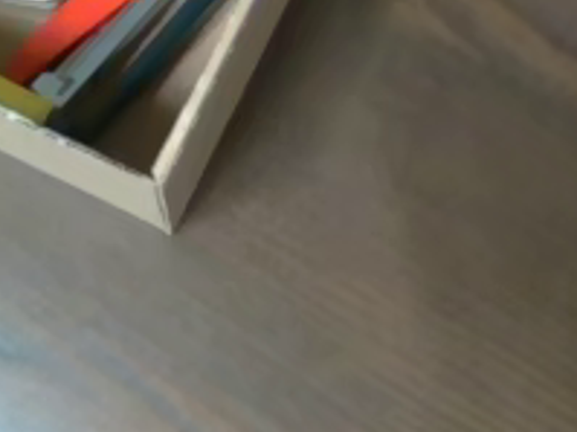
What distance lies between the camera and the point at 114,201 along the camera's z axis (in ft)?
1.050

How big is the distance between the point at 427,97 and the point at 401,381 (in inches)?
4.12

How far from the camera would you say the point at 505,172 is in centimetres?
35.3

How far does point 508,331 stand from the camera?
1.130ft

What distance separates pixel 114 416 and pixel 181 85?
4.75 inches

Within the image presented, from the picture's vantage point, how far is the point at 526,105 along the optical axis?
35.8 cm

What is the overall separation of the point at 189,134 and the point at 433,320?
0.436ft

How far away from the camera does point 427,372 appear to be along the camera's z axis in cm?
33.9

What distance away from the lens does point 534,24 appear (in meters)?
0.363

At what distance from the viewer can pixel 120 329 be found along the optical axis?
0.331 m

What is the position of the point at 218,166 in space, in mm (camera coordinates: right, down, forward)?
(-26, -18, 343)

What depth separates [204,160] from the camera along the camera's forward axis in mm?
317

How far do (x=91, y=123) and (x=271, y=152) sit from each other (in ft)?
0.216

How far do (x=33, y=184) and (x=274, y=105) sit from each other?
0.092 metres

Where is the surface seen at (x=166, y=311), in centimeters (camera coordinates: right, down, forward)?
(-4.4, 3.4, 33.3)

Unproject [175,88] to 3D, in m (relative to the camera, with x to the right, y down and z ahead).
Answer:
(-0.042, -0.046, 0.341)

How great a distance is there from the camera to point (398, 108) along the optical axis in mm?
353

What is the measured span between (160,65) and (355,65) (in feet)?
0.238
